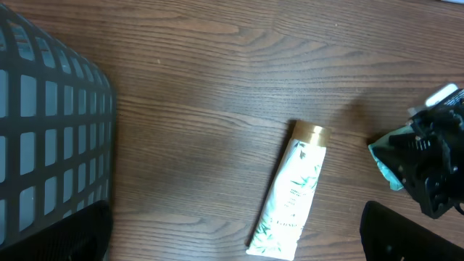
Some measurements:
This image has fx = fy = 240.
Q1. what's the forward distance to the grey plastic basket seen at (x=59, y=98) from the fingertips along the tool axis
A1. about 3.9 inches

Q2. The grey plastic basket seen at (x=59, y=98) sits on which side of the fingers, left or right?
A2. left

